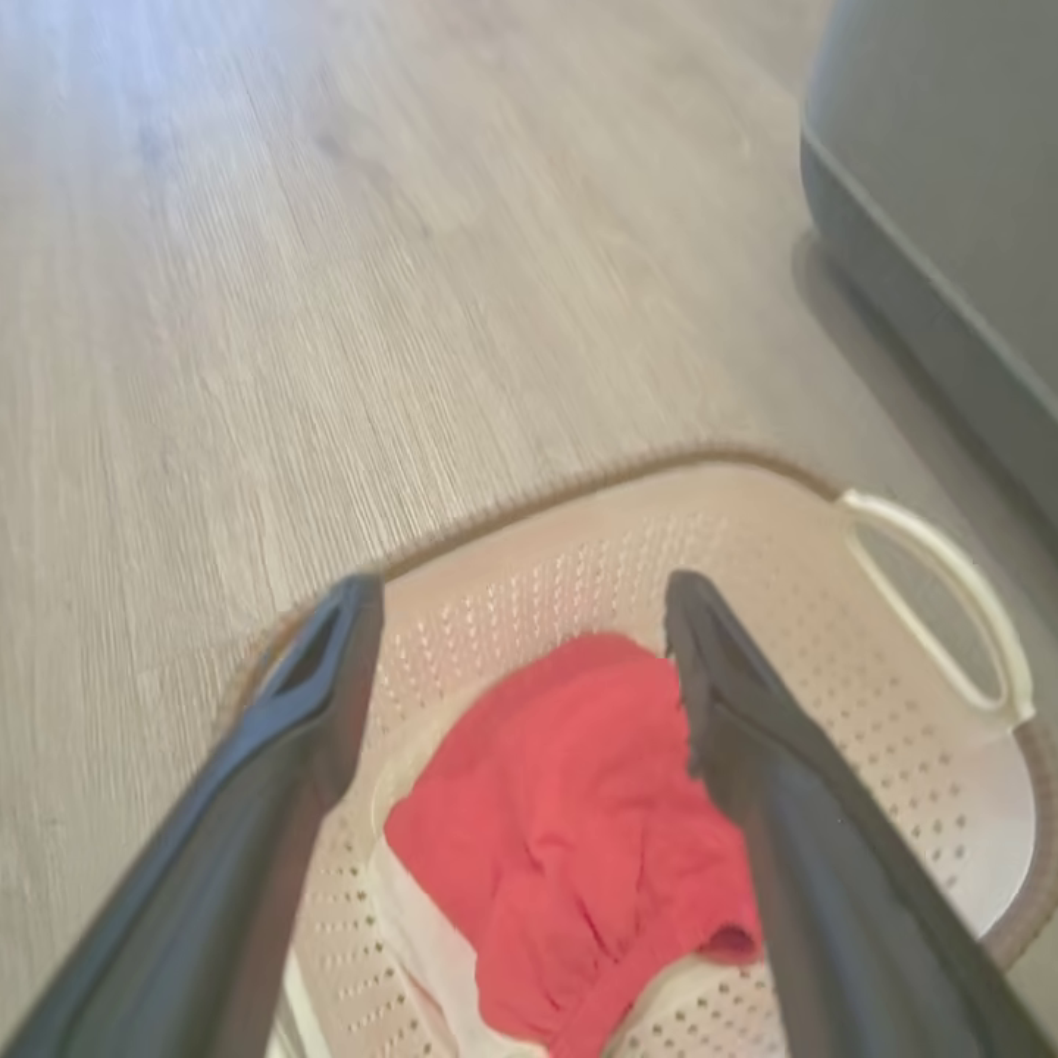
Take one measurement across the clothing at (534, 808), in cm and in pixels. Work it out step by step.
Physical size ≈ 15.6 cm
Opposite edges: (476, 704), (638, 994)
Apparent size = √((638 − 476)² + (994 − 704)²) = 332 px
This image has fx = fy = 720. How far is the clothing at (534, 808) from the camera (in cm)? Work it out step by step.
Distance from the camera = focal length × physical size / apparent size = 720 × 15.6 / 332 = 33.8 cm
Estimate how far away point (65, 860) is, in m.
0.369
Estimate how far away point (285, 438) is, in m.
0.509
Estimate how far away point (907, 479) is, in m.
0.512
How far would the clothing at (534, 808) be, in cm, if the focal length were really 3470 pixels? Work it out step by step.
Distance from the camera = focal length × physical size / apparent size = 3470 × 15.6 / 332 = 163.0 cm
